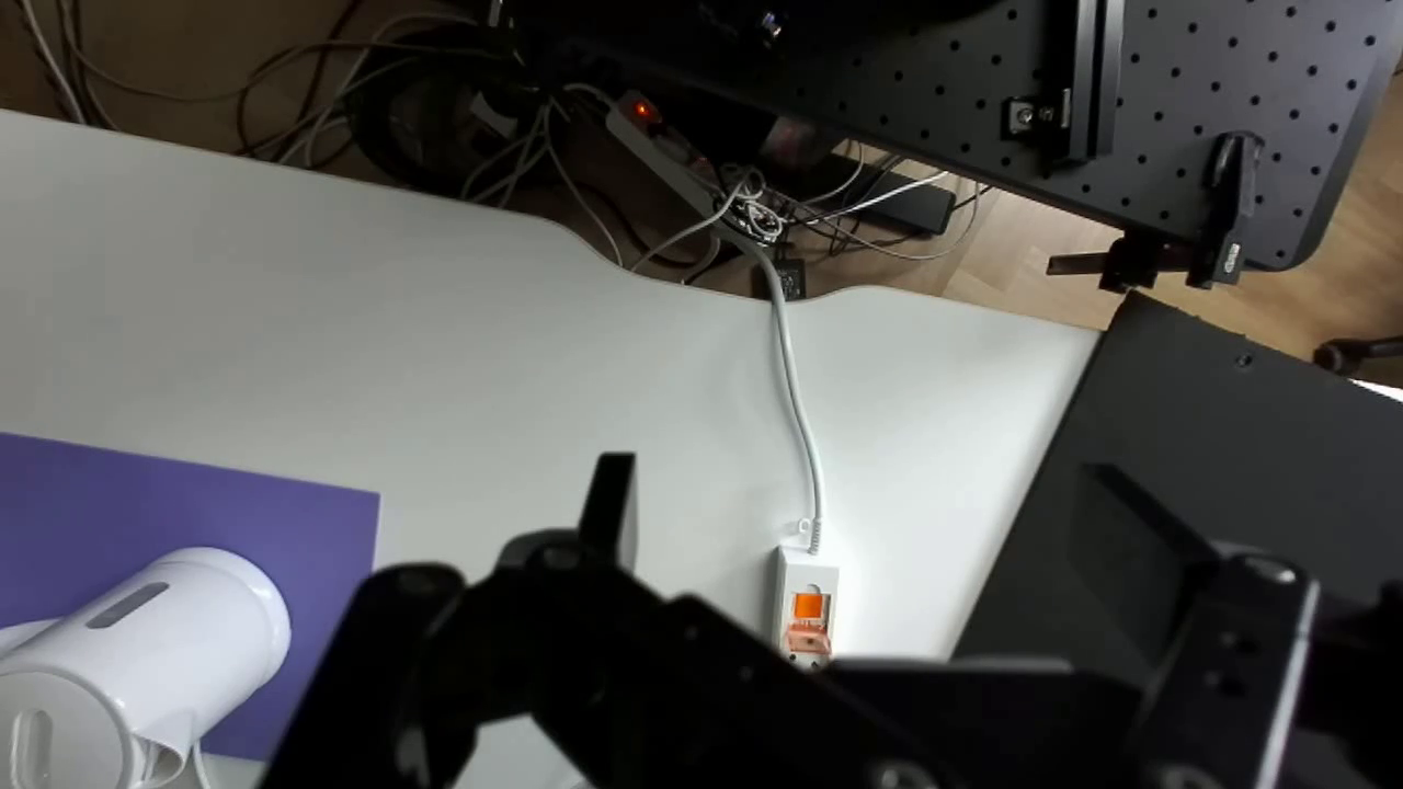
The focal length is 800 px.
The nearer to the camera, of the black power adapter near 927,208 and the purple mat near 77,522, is the purple mat.
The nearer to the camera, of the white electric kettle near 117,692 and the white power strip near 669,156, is the white electric kettle.
